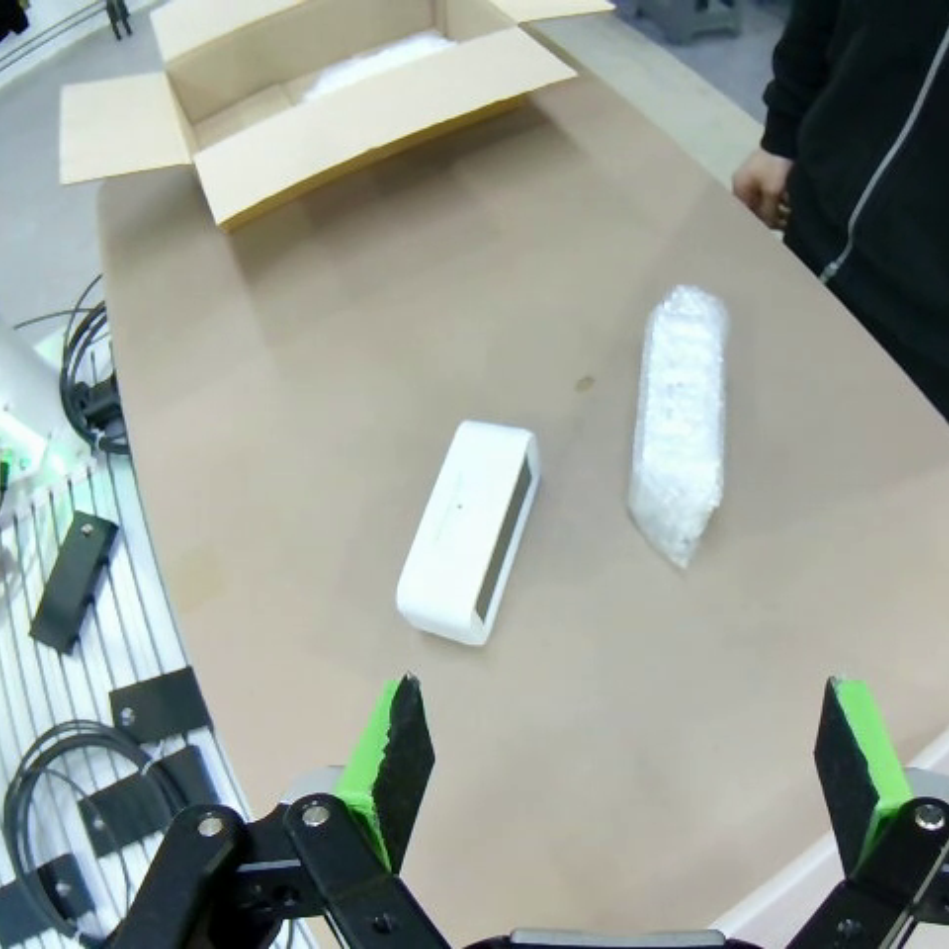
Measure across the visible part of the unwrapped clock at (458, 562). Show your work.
Real span ≈ 13.8 cm
Opposite edges: (435, 636), (502, 425)
Span in the image = √((502 - 435)² + (636 - 425)²) = 221 px
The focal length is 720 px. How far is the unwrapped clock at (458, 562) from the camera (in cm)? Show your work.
Depth = focal length · real span / span in the image = 720 · 13.8 / 221 = 45.0 cm
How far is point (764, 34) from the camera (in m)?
2.34
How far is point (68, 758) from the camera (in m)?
0.54
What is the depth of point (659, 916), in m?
0.39
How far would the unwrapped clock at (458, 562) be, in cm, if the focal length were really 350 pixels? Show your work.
Depth = focal length · real span / span in the image = 350 · 13.8 / 221 = 21.9 cm
